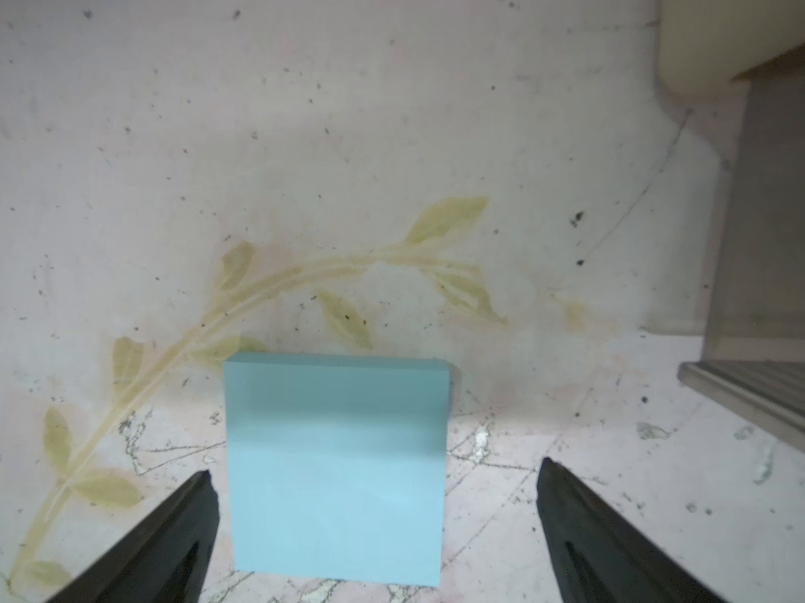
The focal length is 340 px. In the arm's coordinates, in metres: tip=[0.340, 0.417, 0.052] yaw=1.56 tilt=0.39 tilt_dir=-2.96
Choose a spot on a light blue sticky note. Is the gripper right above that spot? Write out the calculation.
Light blue sticky note: at (334, 423)
Where the gripper would land: (381, 449)
Error right in the picture ≈ -0.016 m
Error up in the picture ≈ 0.008 m
Picture right, in the arm's axes = (cos(yaw), sin(yaw)) = (cos(1.56), sin(1.56)) = (0.011, 1.000)
Picture up, in the arm's axes = (-sin(yaw), cos(yaw)) = (-1.000, 0.011)
Move = error right * picture right + error up * picture up = -0.016 * (0.011, 1.000) + 0.008 * (-1.000, 0.011) = (-0.008, -0.016) m
Target = tip + move = (0.340, 0.417) + (-0.008, -0.016) = (0.332, 0.401) m
Length of the move = sqrt((-0.008)^2 + (-0.016)^2) = 0.018 m
Lined up (within 0.02 m)? 0.018 < 0.02, so yes
